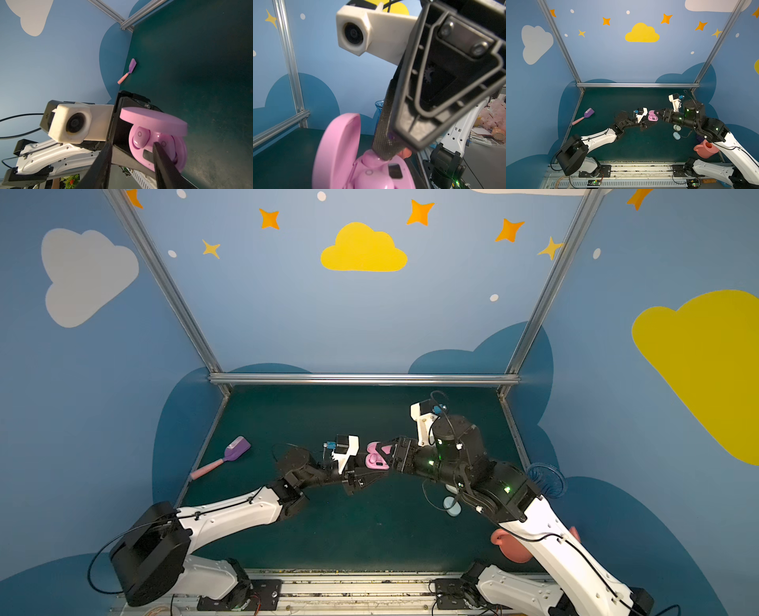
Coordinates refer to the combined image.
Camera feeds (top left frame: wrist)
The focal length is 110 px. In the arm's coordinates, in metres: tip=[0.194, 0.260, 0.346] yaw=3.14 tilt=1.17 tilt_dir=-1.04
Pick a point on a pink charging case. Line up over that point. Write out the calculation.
Pink charging case: pixel (137, 155)
Going straight down, the gripper lands at: (137, 146)
Error right in the image ≈ -0.003 m
Error up in the image ≈ -0.007 m
Image right, in the arm's axes = (cos(yaw), sin(yaw)) = (cos(3.14), sin(3.14)) = (-1.000, 0.002)
Image up, in the arm's axes = (-sin(yaw), cos(yaw)) = (-0.002, -1.000)
Move = error right * image right + error up * image up = -0.003 * (-1.000, 0.002) + (-0.007) * (-0.002, -1.000) = (0.003, 0.007) m
Goal = tip + move = (0.194, 0.260) + (0.003, 0.007) = (0.197, 0.267) m
Distance to move = sqrt(0.003^2 + 0.007^2) = 0.008 m
Lined up before moving (within 0.02 m)? 0.008 < 0.02, so yes
